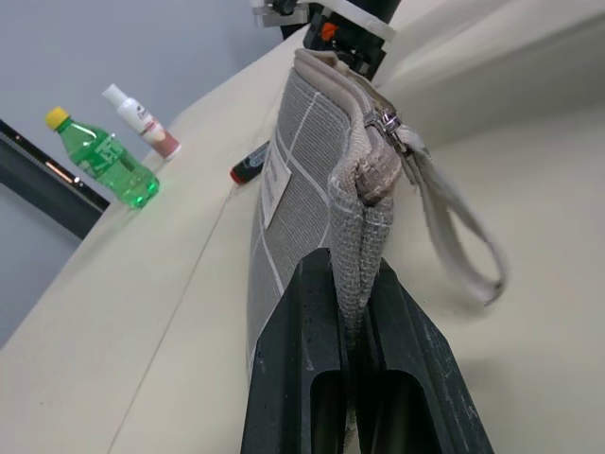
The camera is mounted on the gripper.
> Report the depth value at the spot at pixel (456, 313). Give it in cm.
14.9 centimeters
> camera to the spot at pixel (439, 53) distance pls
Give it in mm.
308 millimeters
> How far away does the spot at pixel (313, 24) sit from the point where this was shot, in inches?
11.1 inches
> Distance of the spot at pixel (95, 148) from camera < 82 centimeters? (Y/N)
Y
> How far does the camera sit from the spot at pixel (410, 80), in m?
0.304 meters
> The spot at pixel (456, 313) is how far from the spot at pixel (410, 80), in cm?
22.1 centimeters
